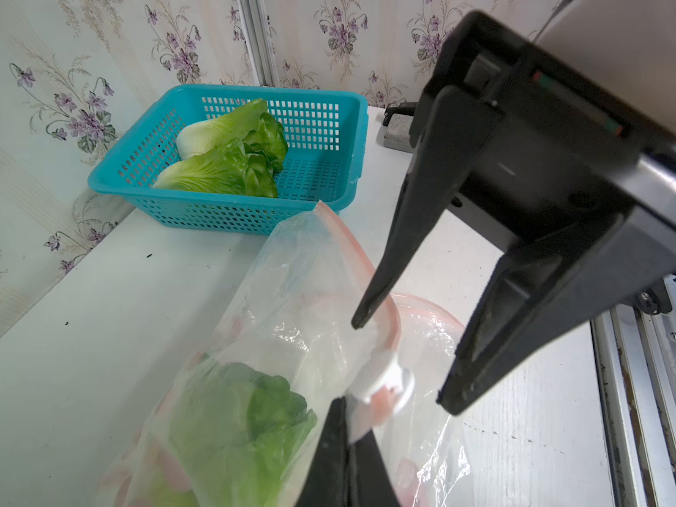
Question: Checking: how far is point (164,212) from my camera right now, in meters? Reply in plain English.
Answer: It's roughly 0.425 metres from the lens.

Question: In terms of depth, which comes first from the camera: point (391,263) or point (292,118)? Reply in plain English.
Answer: I'd say point (391,263).

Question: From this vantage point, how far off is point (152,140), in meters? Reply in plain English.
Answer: Estimated at 0.467 metres.

